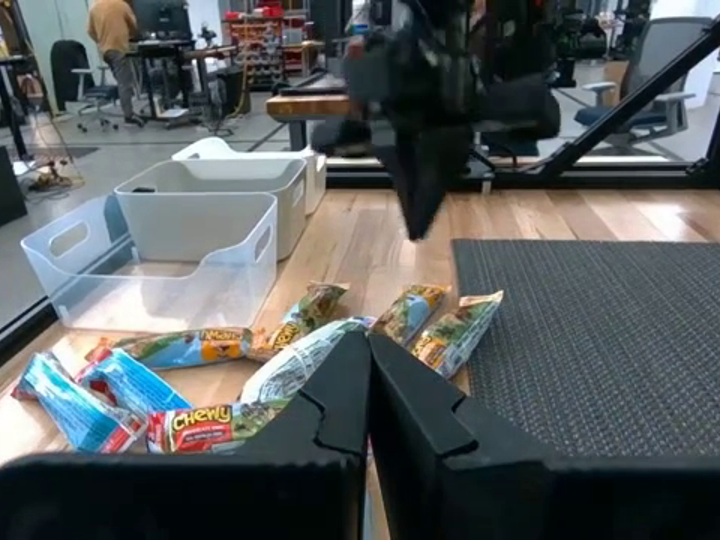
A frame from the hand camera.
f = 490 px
[request] Which is farther from the spot the photo was taken from, the spot at (612, 432) or the spot at (254, 72)?
[reply] spot at (254, 72)
[request] Given 20 centimeters, is the spot at (278, 377) nearer the camera than that? Reply YES or NO.
[reply] NO
[request] If you stretched a string from the spot at (635, 96) straight to the spot at (254, 72), how long would it be (centimetres)? Digits only.
[reply] 467.4
[request] does the spot at (635, 96) sit further than 30 centimeters away from the lens
Reply YES or NO.
[reply] YES
[request] Tell me the distance from the viewpoint to the spot at (167, 185). Give it in centimetres. Digits only.
[reply] 60.7
[request] please estimate depth for the spot at (126, 320)
Give it in centimetres. Digits only.
[reply] 41.3
[request] Report the depth value at the spot at (339, 237). Give it in centimetres. Digits only.
[reply] 58.8
